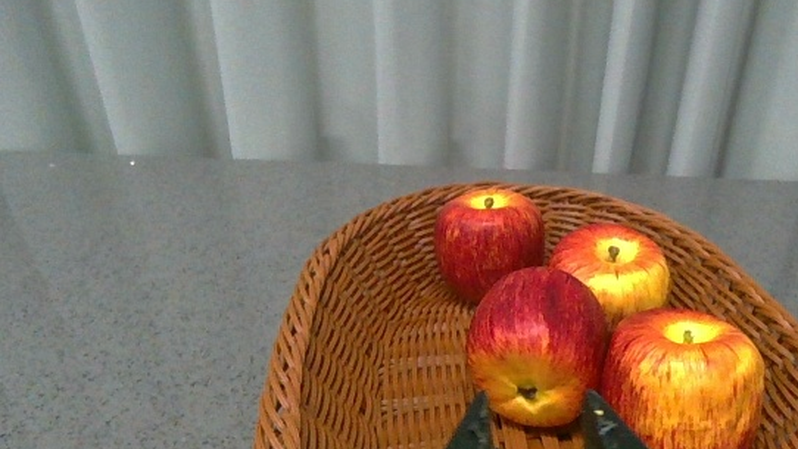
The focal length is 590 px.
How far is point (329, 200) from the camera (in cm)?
55.9
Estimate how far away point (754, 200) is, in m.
0.592
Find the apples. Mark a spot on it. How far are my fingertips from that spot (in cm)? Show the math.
Where the fingertips would meet: pixel (522, 398), depth ≈ 10.2 cm
Apples: pixel (536, 340), depth ≈ 25.6 cm
Forward = object depth − fingertip depth = 25.6 − 10.2 = 15.4 cm
Right of the fingertips ≈ 2.0 cm
Down from the fingertips ≈ 0.7 cm
Total distance = √(forward² + right² + down²) = √(15.4² + 2.0² + 0.7²) = 15.5 cm
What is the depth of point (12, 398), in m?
0.317
